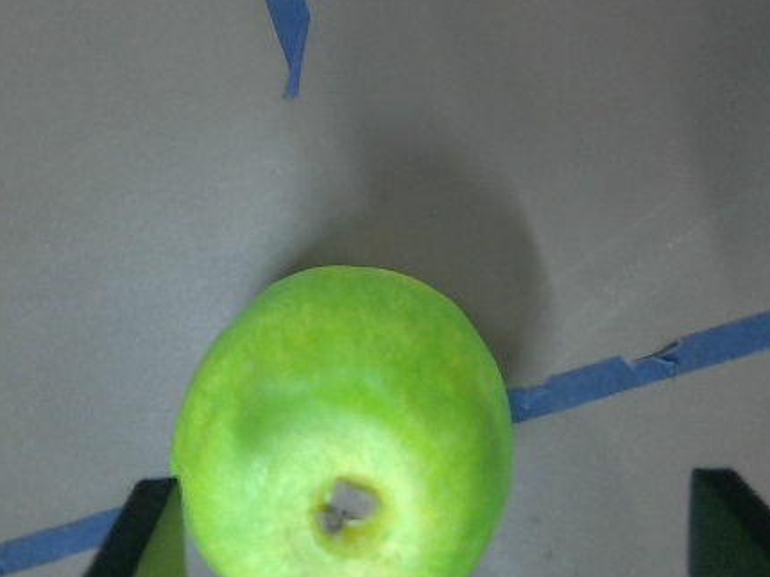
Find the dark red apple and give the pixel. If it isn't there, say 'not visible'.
not visible
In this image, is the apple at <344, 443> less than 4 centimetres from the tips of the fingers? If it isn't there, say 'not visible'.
Yes.
